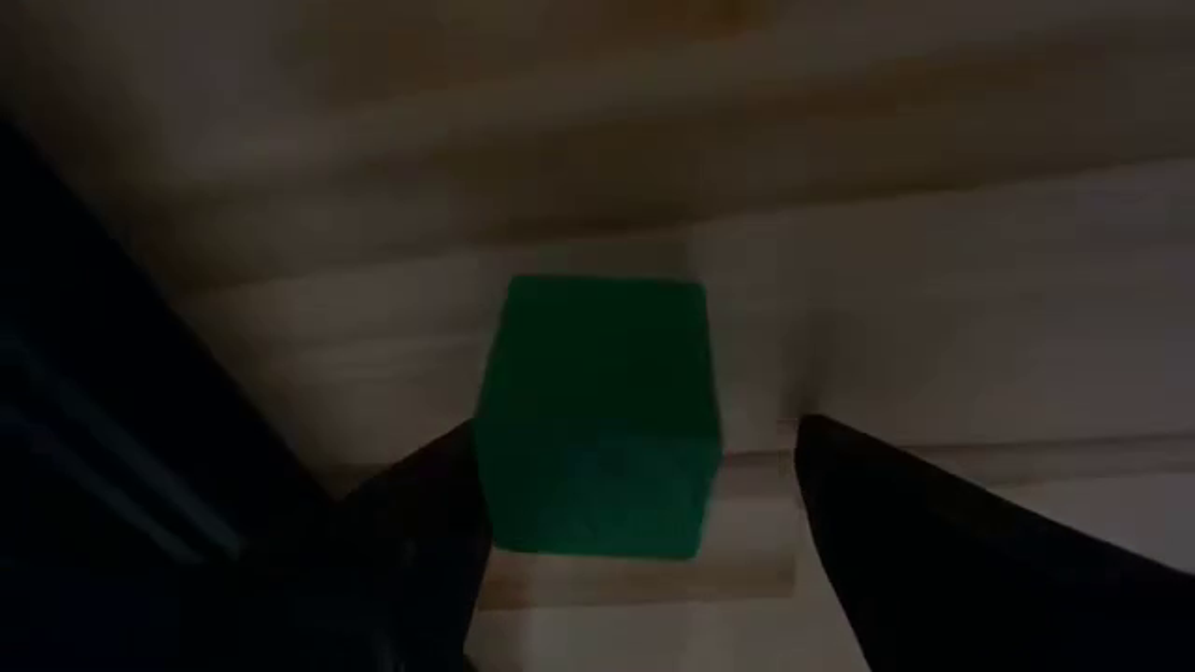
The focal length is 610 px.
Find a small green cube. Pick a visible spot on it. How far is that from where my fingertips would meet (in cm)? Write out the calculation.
Where the fingertips would meet: at (657, 447), depth ≈ 11.0 cm
Small green cube: at (598, 415), depth ≈ 7.1 cm
Forward = object depth − fingertip depth = 7.1 − 11.0 = -3.9 cm
Right of the fingertips ≈ -1.0 cm
Down from the fingertips ≈ -1.0 cm
Total distance = √(forward² + right² + down²) = √((-3.9)² + (-1.0)² + (-1.0)²) = 4.1 cm
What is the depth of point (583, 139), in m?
0.071
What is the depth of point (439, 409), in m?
0.105
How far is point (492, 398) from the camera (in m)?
0.072
